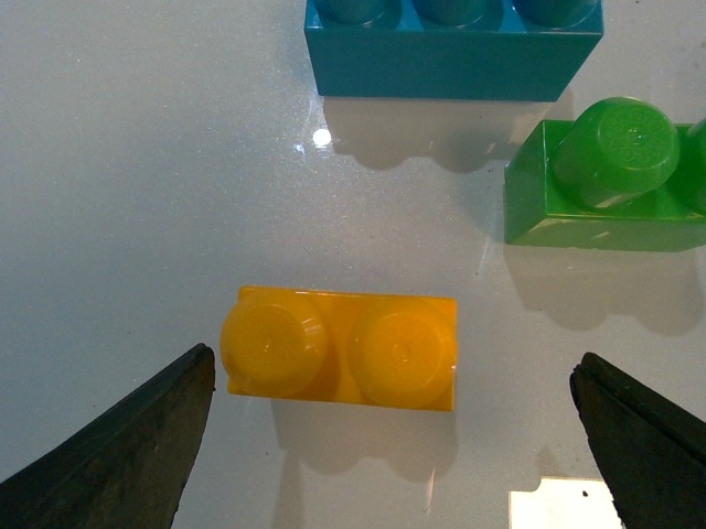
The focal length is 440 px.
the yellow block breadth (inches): 1.1
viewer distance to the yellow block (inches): 3.9
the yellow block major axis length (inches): 2.2
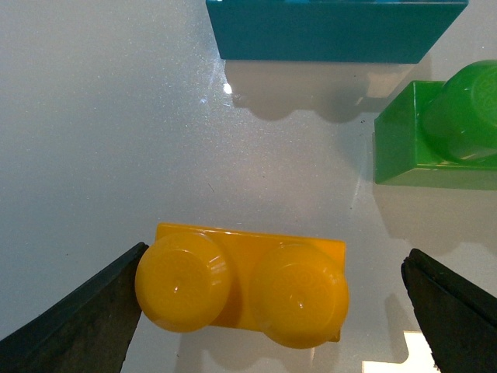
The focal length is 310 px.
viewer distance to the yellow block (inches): 3.0
